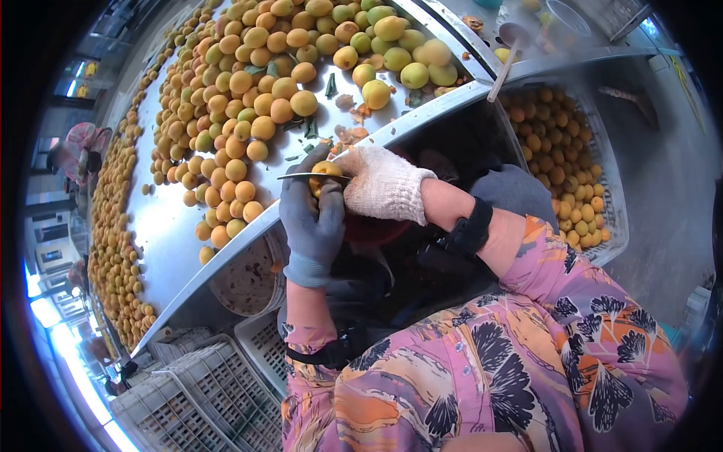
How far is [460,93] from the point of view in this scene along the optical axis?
0.259m

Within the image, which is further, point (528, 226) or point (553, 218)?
point (553, 218)

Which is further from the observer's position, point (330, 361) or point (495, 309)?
point (330, 361)

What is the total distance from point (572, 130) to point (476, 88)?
429 mm

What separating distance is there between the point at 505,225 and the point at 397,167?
0.122 meters

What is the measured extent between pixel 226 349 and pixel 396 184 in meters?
0.735

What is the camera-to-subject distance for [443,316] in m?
0.269

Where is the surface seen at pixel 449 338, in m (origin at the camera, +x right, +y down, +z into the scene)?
(0.078, 0.115, 0.228)

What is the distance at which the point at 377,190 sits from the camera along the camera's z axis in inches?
8.33

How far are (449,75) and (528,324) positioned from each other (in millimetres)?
341

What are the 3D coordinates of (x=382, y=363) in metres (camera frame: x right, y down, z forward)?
(0.005, 0.146, 0.231)

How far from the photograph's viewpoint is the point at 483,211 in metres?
0.210

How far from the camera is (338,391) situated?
20.9 cm

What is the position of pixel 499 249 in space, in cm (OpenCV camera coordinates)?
(12.0, 1.6, 20.8)

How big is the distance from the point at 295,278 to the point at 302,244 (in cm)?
4.7

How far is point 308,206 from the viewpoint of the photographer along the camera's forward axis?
0.226 m

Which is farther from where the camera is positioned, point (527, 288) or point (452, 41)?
point (452, 41)

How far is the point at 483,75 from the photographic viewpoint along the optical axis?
25.0 cm

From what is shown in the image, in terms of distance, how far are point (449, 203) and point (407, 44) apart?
0.928 ft

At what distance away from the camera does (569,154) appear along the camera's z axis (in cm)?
44.2

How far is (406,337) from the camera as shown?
26.0 centimetres
